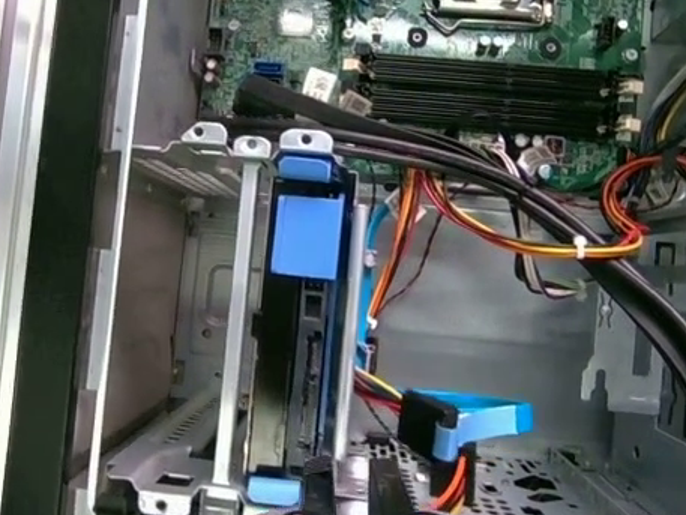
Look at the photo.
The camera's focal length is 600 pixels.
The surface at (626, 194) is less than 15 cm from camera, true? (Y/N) N
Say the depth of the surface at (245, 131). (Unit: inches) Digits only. 11.0
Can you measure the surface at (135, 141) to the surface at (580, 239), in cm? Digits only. 19.7
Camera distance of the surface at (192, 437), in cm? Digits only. 24.9
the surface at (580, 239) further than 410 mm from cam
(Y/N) N
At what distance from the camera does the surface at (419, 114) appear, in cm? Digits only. 32.9
